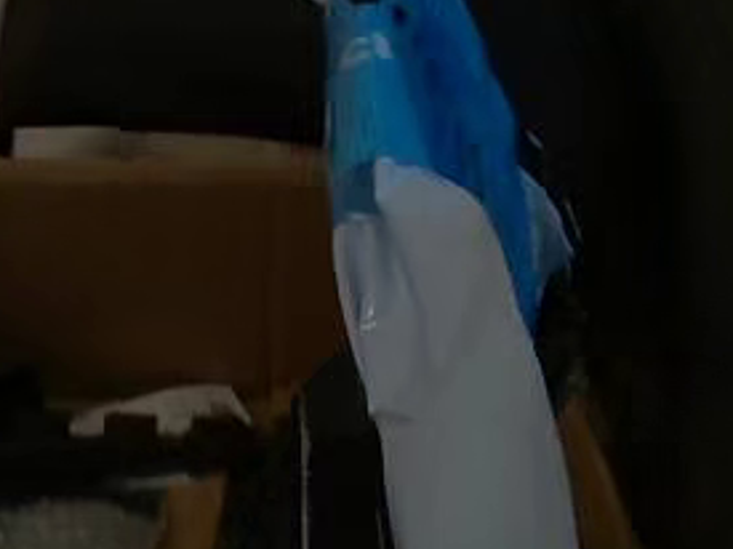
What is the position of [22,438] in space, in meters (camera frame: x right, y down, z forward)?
(-0.189, 0.089, 0.590)

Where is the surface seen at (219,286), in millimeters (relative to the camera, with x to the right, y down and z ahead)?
(-84, 6, 617)

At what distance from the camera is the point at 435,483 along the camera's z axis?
6.8cm

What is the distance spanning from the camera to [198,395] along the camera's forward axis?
650 millimetres

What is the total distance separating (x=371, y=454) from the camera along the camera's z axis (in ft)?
0.247

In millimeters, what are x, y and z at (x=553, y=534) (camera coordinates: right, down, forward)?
(11, 16, 68)

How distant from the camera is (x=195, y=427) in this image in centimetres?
60.7

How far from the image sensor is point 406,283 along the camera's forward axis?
0.070 metres

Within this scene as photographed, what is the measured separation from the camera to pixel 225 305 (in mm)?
625

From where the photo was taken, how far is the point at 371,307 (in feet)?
0.231

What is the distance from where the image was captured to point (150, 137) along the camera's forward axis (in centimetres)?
64.1

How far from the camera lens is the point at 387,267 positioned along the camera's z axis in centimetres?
7.1
